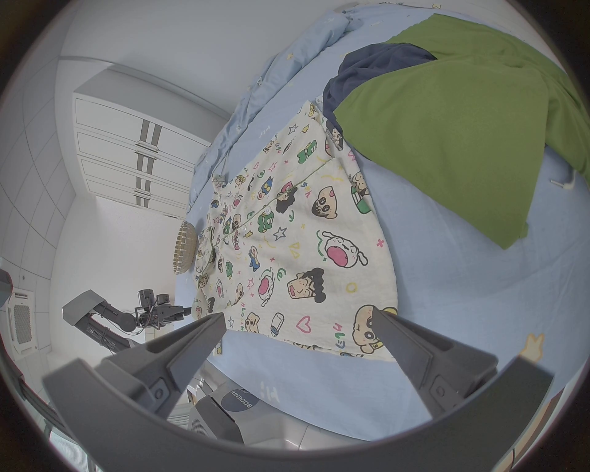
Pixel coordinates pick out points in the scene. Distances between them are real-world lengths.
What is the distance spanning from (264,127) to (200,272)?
1.680 ft

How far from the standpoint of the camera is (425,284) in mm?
112

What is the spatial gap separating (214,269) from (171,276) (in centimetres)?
287.2

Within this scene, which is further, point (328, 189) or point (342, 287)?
point (328, 189)

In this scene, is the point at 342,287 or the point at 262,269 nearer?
the point at 342,287

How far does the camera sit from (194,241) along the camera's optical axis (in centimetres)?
65.6

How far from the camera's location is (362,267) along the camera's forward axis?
0.156 meters

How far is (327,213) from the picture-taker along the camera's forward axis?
0.202 m

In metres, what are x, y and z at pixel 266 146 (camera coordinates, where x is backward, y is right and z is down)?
(-0.373, -0.073, -0.232)

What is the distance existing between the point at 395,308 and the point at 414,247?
59 mm

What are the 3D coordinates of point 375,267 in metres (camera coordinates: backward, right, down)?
(-0.144, 0.079, 0.031)

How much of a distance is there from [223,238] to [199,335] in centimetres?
38.1

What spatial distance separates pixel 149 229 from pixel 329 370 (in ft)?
9.639

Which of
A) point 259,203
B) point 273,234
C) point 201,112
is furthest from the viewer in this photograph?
point 201,112

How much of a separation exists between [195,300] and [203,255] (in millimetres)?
178

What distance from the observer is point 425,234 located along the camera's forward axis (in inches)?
4.75

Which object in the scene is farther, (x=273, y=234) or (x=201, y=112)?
(x=201, y=112)

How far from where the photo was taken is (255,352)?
240 mm

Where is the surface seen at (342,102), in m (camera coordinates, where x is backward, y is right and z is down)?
(-0.169, 0.063, -0.179)

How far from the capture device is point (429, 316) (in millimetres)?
101

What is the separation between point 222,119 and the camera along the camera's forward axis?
137.4 centimetres

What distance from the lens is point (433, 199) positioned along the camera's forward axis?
0.110 m

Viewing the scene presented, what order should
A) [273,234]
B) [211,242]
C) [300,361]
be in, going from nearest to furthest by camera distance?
[300,361]
[273,234]
[211,242]
